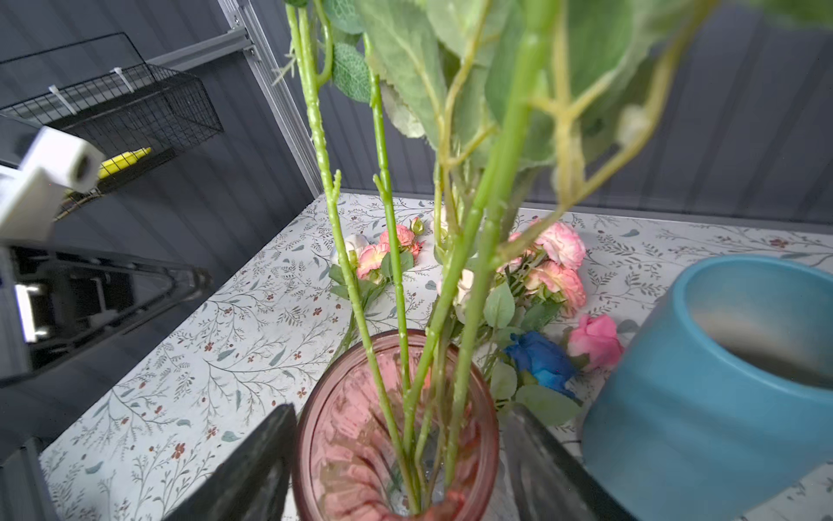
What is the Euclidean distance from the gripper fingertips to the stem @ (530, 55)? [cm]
Approx. 9.8 centimetres.
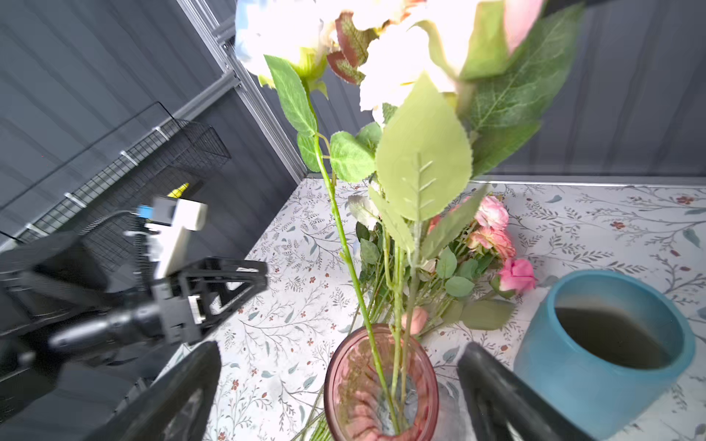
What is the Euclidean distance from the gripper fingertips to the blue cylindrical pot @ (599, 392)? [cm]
Approx. 21.6 centimetres.
